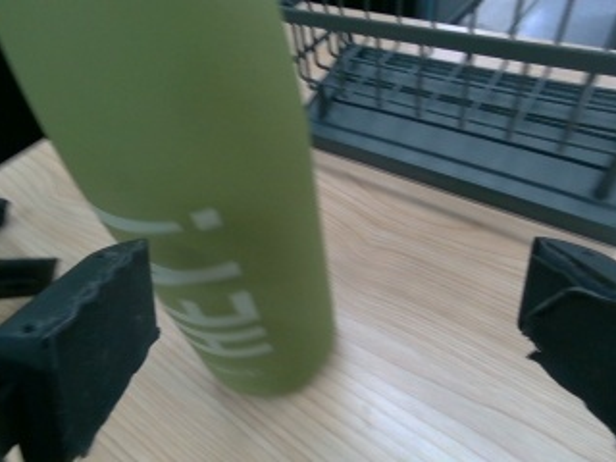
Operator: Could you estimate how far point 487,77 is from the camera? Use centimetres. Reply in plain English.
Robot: From where the picture was taken, point 487,77 is about 30.7 cm away.
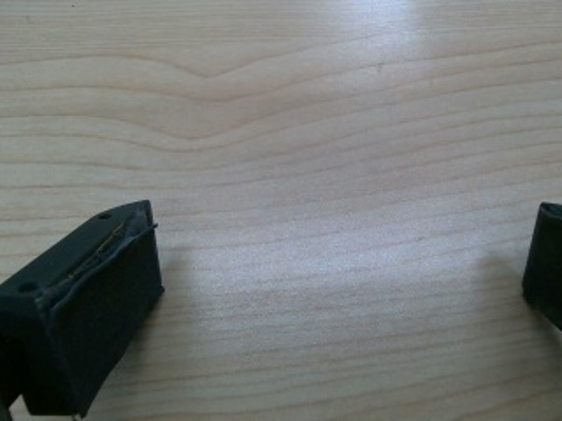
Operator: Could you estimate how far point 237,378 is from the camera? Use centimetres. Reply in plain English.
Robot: From where the picture was taken, point 237,378 is about 9.1 cm away.
